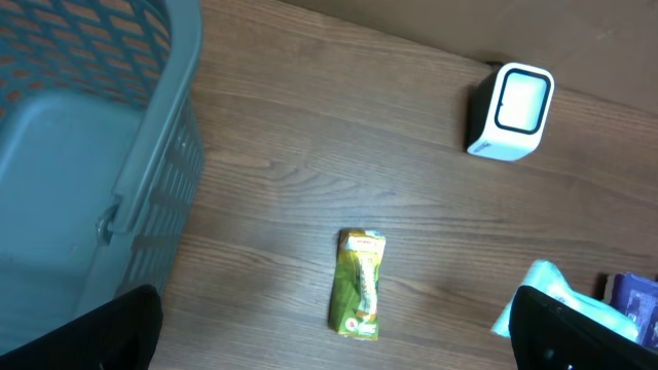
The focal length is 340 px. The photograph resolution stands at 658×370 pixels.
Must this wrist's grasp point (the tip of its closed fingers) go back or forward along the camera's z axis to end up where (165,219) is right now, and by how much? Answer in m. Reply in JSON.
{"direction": "forward", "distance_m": 0.211}

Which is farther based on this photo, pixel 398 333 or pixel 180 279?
pixel 398 333

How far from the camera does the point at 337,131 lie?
0.495 metres

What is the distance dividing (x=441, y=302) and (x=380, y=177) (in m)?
0.199

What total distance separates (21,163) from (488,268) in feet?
2.115

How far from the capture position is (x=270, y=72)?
494 mm

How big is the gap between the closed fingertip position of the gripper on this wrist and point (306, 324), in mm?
378

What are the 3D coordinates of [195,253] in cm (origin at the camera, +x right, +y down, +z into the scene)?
(-17.7, 8.7, 43.5)

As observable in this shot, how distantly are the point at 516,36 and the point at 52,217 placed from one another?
0.675m

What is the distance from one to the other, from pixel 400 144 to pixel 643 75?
0.391m

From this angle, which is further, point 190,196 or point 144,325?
point 190,196

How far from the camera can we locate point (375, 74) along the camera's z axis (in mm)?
521

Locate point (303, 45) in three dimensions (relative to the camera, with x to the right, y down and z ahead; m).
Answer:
(-0.042, -0.215, 0.510)

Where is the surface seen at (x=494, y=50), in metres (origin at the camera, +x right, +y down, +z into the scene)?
(0.260, -0.216, 0.528)

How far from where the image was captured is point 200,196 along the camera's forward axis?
0.448m

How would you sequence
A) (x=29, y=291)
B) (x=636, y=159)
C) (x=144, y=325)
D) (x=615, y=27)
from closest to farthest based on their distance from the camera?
1. (x=144, y=325)
2. (x=29, y=291)
3. (x=615, y=27)
4. (x=636, y=159)

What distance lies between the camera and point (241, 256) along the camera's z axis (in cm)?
44.3

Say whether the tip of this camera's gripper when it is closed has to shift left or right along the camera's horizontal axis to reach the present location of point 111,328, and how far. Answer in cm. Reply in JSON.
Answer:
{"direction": "left", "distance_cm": 4.9}

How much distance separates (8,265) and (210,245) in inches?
8.93

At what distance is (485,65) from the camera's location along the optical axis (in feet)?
1.826

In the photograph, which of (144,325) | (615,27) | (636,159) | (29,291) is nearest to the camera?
(144,325)

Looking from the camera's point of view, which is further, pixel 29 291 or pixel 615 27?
pixel 615 27

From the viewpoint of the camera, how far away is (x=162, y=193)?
277 millimetres

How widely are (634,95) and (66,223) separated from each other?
87.3cm

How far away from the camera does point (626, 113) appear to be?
1.922 ft

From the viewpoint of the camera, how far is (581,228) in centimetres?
53.3

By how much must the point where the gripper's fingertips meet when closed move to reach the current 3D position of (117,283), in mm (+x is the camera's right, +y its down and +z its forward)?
(-112, 18, 80)
